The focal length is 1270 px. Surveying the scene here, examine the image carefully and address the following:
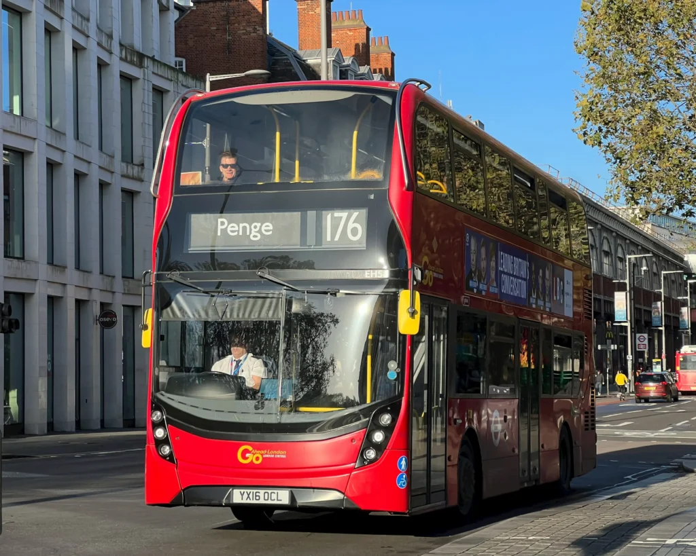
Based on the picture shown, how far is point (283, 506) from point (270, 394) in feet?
3.24

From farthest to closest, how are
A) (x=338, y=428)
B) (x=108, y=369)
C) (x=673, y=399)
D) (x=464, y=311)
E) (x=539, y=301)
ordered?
(x=673, y=399)
(x=108, y=369)
(x=539, y=301)
(x=464, y=311)
(x=338, y=428)

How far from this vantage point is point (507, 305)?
14852mm

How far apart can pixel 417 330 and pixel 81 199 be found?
28760 mm

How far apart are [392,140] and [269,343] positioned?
2.18 m

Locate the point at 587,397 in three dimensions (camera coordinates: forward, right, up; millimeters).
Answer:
(19625, 3706, -1850)

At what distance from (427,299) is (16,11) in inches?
1003

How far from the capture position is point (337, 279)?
1146 centimetres

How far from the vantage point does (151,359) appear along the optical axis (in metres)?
11.8

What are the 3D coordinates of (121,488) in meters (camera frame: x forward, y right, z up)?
(18.14, -3.24, -3.01)

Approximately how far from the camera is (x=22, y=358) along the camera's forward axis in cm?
3462

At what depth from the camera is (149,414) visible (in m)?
11.7

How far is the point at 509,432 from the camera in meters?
15.0

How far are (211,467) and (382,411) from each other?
1621 millimetres

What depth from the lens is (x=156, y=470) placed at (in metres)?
11.6

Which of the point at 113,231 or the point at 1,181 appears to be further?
the point at 113,231

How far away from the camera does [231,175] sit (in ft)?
39.2

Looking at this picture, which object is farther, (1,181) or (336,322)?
(1,181)

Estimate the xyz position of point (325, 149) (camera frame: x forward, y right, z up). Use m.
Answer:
(11.85, -0.21, 1.21)

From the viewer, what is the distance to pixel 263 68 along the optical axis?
53094 millimetres

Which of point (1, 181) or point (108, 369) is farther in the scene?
point (108, 369)

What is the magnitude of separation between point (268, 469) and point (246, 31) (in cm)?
4313

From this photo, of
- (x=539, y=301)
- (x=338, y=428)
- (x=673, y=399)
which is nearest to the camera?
(x=338, y=428)
